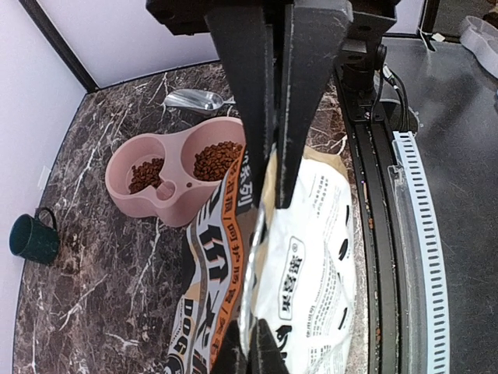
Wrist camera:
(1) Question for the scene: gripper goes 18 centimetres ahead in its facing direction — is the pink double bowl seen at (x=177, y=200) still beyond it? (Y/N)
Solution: Y
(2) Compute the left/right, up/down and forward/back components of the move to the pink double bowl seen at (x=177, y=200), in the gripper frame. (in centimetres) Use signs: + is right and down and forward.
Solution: -10.3, 9.1, 29.2
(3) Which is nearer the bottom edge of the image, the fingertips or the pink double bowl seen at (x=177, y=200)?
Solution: the fingertips
